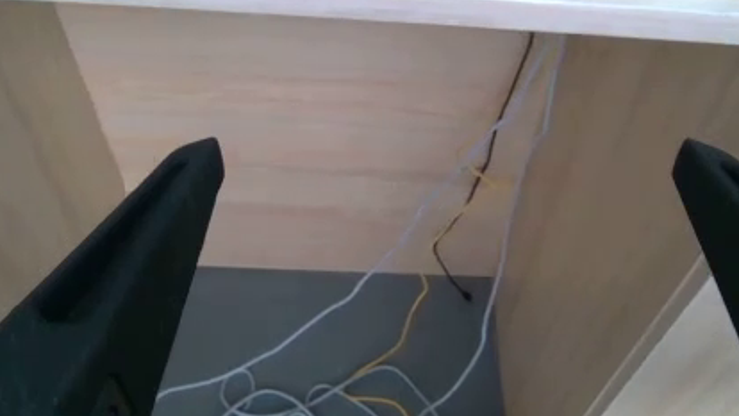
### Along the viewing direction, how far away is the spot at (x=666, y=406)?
66.1 cm.

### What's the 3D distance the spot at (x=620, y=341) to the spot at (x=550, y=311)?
23.8 cm.

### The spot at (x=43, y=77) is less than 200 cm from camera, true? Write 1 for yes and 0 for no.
1

